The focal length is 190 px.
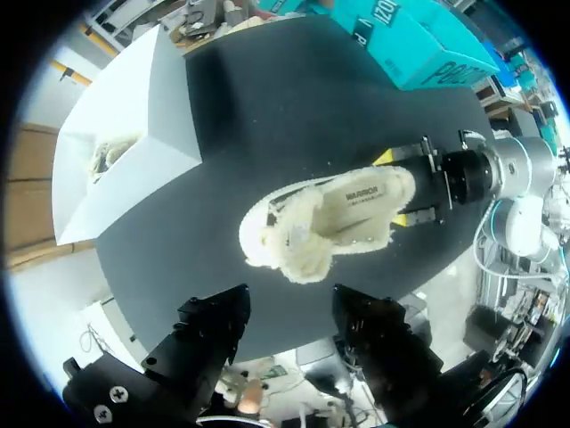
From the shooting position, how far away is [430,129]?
0.271 meters

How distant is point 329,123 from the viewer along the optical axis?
0.273 meters

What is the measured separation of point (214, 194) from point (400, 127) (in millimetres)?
346

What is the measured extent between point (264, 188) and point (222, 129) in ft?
0.415

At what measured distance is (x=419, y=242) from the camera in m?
0.285

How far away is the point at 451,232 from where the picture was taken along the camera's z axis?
0.285 m

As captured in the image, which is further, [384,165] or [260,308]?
[260,308]

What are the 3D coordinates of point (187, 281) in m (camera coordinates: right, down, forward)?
(-0.184, 0.109, 0.287)

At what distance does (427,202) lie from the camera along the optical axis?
0.919 ft

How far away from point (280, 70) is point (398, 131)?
24.1cm

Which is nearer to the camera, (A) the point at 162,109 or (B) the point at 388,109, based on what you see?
(A) the point at 162,109

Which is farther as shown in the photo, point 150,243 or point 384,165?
point 150,243

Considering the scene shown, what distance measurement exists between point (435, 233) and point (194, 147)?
1.485ft

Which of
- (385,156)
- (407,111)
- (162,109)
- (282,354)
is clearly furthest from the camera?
(282,354)

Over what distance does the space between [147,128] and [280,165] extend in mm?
195

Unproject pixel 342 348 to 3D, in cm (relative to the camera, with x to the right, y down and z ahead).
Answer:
(29.0, 72.0, 85.2)

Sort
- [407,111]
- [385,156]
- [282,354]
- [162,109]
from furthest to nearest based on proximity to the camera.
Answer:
[282,354] > [407,111] > [385,156] > [162,109]

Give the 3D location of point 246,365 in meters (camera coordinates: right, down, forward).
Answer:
(-0.325, 1.058, 1.045)

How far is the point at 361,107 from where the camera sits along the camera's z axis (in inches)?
10.66

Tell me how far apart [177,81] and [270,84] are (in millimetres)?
169

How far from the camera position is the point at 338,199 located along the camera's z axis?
0.262 metres

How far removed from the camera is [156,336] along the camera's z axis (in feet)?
0.969

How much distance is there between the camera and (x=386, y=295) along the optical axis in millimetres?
291
